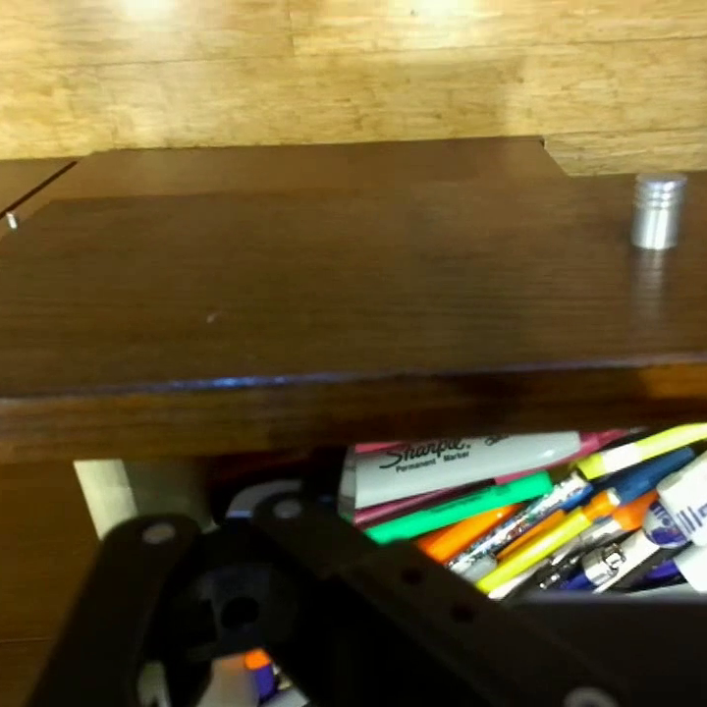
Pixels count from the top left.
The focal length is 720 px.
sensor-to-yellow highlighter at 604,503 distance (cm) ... 29.6
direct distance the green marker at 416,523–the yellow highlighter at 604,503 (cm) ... 7.8
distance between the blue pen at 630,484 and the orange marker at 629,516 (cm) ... 1.5
